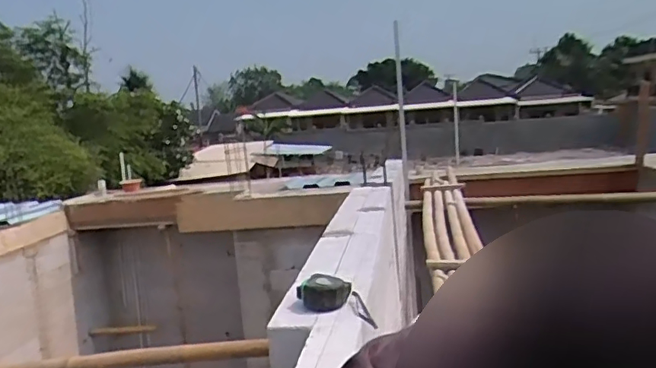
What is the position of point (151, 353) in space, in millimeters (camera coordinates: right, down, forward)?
(-703, 676, 2192)

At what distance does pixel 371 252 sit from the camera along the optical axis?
1.36 m

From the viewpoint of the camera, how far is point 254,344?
207.7 centimetres

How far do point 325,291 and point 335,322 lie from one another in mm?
57

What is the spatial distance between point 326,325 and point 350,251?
48.7 cm

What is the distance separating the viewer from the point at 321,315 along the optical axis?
861mm

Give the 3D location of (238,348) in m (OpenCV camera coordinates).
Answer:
(-0.341, 0.628, 2.104)

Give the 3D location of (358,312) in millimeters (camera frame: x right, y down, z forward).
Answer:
(48, 200, 855)

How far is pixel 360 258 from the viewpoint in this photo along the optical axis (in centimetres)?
130.2

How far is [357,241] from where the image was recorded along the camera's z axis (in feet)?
4.38

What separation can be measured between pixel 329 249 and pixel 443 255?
1.52 m

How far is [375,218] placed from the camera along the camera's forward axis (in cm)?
166.0

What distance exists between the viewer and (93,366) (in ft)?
7.19

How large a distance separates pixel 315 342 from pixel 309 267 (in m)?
0.44

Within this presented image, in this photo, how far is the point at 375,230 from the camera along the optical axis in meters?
1.70

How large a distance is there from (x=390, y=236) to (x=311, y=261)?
29.66 inches

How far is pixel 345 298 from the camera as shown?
0.88 metres

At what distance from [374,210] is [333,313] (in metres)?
0.83
